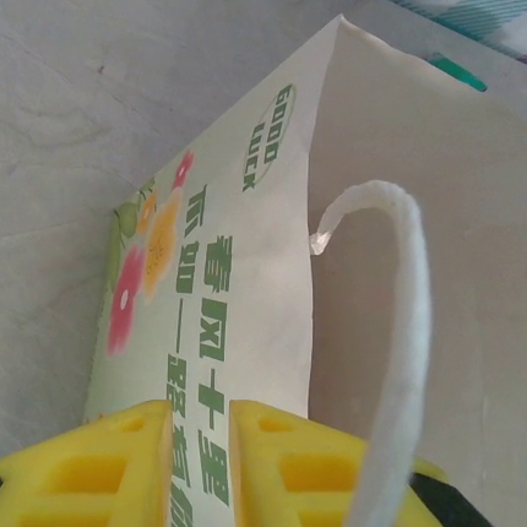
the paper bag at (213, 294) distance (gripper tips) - 78 mm.
